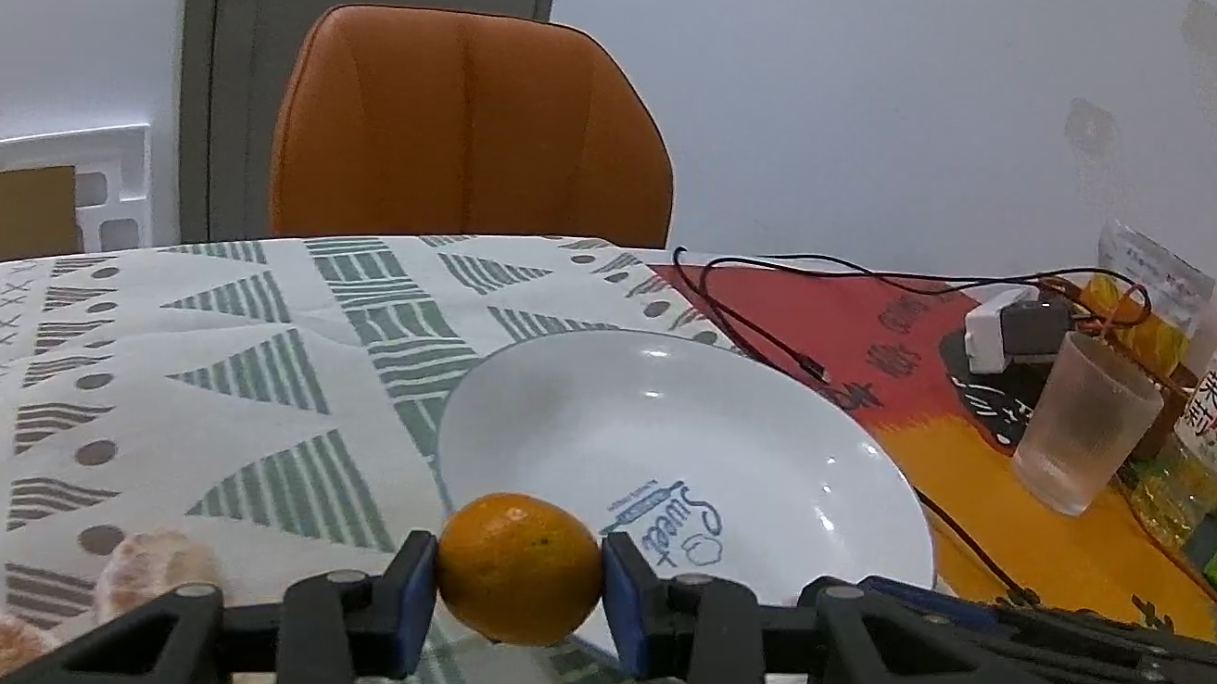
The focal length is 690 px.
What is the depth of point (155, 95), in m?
1.311
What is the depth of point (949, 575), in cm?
28.9
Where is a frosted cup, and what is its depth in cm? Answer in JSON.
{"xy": [1098, 403], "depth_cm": 30.9}
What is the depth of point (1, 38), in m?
1.056
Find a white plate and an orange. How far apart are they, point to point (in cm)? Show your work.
White plate: at (728, 470), depth ≈ 31.1 cm
Orange: at (517, 562), depth ≈ 13.2 cm
Gap across the image ≈ 9.7 cm
Depth gap = 31.1 - 13.2 = 17.9 cm
Total distance = sqrt(gap across the image^2 + depth gap^2) = sqrt(9.7^2 + 17.9^2) = 20.4 cm
